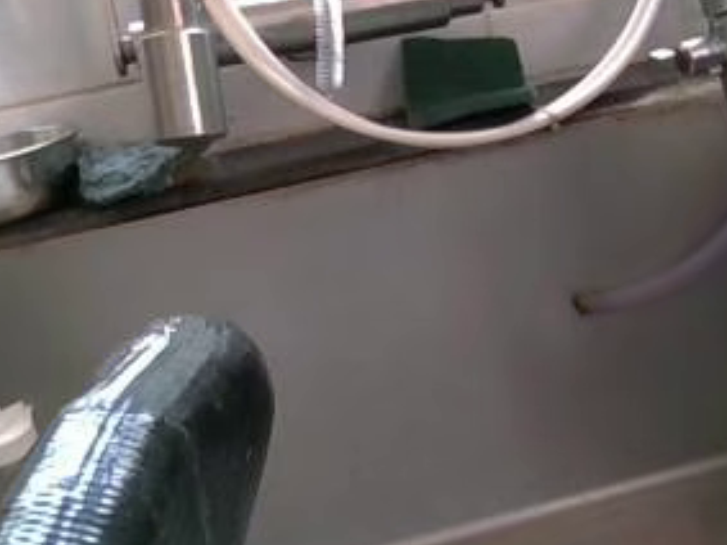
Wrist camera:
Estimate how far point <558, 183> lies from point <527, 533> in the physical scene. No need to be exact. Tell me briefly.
Straight-line distance, point <527, 533> to point <558, 183>: 195 mm.

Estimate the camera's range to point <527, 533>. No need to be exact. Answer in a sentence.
The z-distance from the camera to point <527, 533> is 562 mm.

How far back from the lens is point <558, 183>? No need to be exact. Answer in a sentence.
From the lens, point <558, 183> is about 521 mm away.

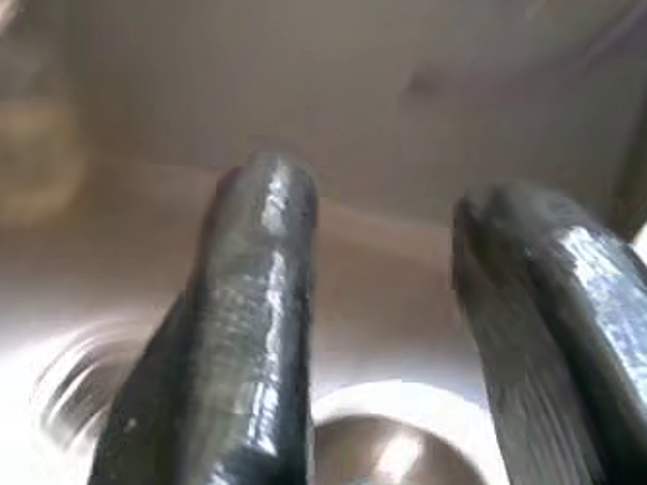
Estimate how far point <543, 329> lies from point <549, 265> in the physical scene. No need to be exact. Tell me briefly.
Straight-line distance, point <549, 265> to point <543, 329>: 6 mm.

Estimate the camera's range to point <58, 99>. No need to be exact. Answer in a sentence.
The z-distance from the camera to point <58, 99> is 553 mm.

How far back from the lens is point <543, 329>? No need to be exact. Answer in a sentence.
From the lens, point <543, 329> is about 69 mm away.

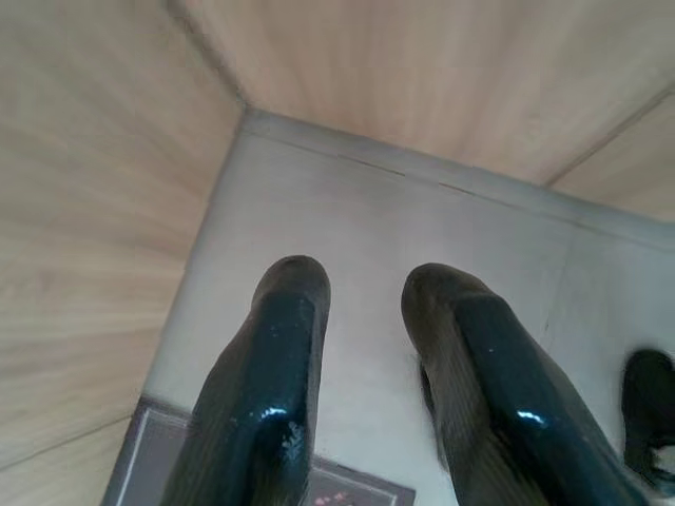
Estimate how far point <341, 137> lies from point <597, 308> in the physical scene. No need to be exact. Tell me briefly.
Straight-line distance, point <597, 308> to point <341, 137>: 477 mm.

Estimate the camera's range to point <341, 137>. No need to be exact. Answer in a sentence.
The z-distance from the camera to point <341, 137> is 702 mm.

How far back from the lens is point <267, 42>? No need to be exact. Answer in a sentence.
From the lens, point <267, 42> is about 485 mm away.

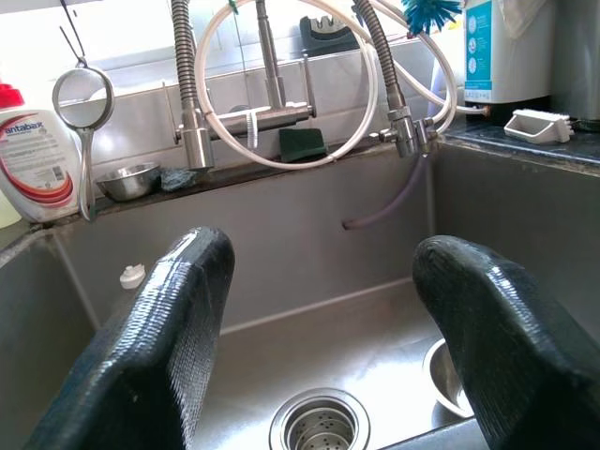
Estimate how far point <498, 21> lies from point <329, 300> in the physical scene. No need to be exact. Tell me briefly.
Straight-line distance, point <329, 300> to point <498, 21>: 426 mm.

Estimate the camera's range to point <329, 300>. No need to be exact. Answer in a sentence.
The z-distance from the camera to point <329, 300> is 582 mm.

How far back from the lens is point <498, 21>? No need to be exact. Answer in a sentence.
From the lens, point <498, 21> is about 429 mm away.

